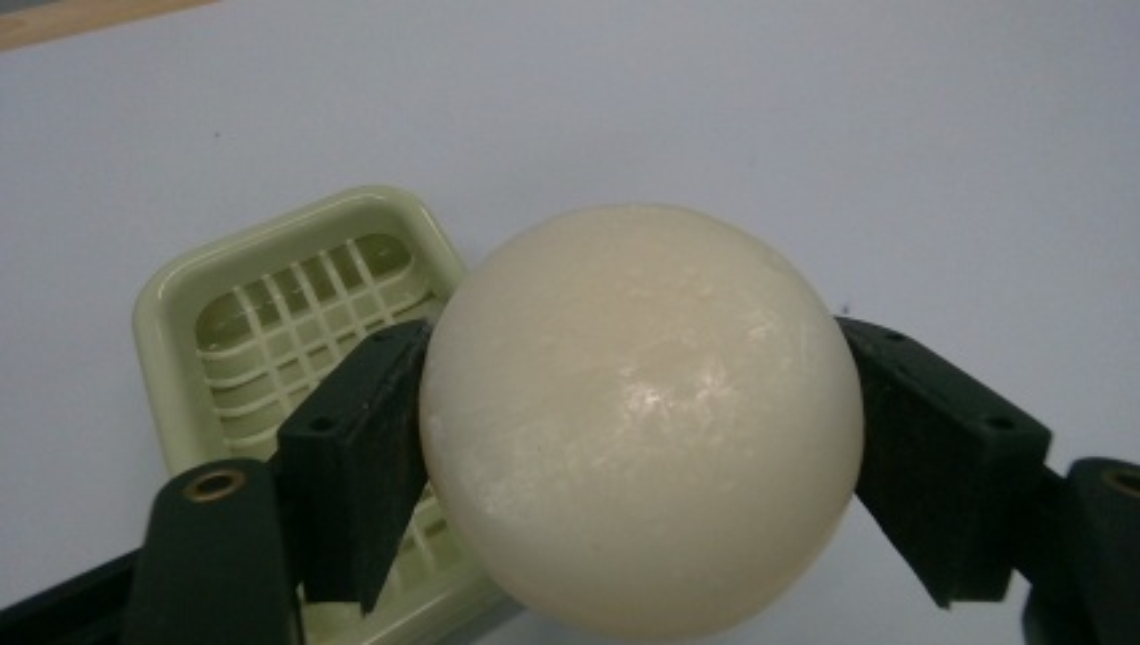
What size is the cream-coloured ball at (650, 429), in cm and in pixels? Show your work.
Physical size ≈ 6.0 cm
Endpoints: (483, 263), (797, 576)
Size in the image = √((797 - 483)² + (576 - 263)²) = 443 px
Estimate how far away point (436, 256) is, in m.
0.168
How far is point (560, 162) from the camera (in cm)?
22.9
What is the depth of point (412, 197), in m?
0.178
